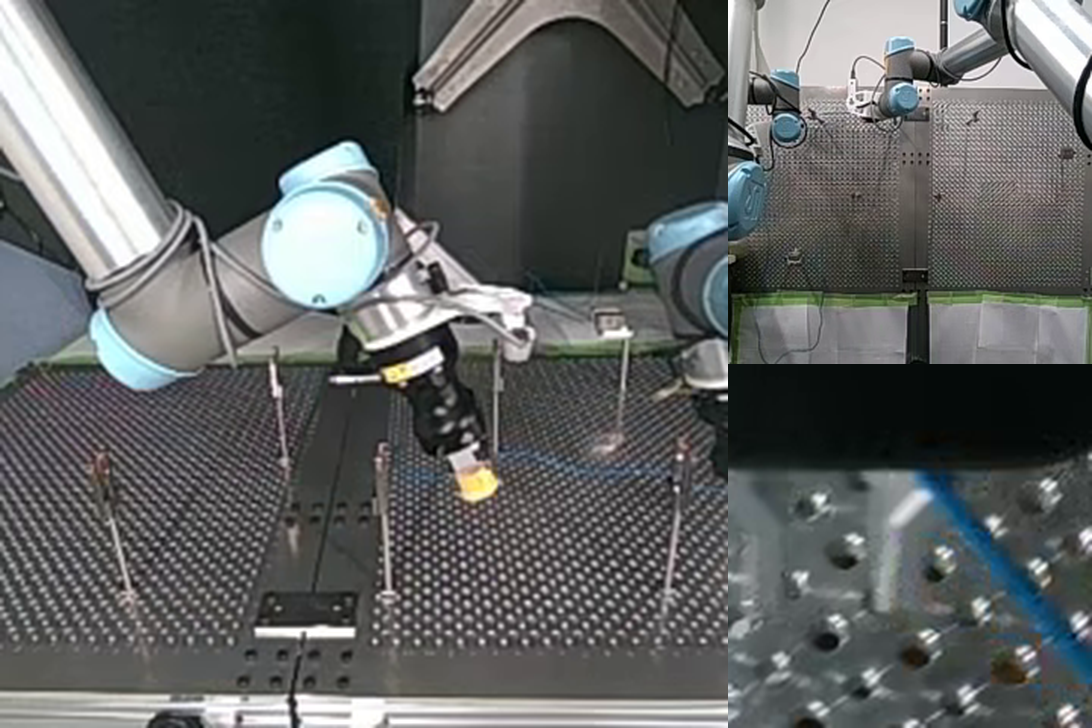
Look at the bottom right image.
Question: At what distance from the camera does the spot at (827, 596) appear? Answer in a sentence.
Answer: It's roughly 21.5 cm from the lens.

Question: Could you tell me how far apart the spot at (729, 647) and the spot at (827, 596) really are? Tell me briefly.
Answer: approx 2.5 cm

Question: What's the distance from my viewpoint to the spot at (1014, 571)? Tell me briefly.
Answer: 21.5 cm from the camera.

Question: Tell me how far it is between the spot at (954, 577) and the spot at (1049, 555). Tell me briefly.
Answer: Estimated: 2.1 cm.

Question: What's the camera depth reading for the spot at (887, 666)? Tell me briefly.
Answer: Roughly 20.8 cm from the viewpoint.

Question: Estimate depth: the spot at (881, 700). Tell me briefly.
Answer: Approximately 20.5 cm.

